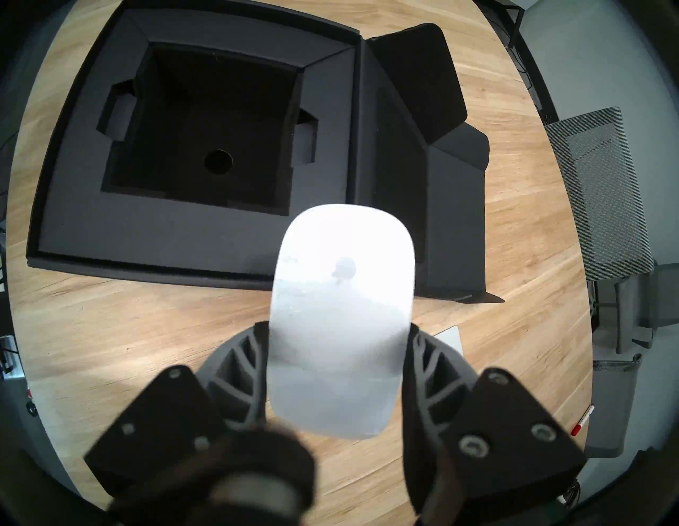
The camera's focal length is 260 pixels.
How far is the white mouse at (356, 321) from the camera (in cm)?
10.2
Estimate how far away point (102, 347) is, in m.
0.240
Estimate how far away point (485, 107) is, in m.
0.469
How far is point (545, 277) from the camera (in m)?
0.494
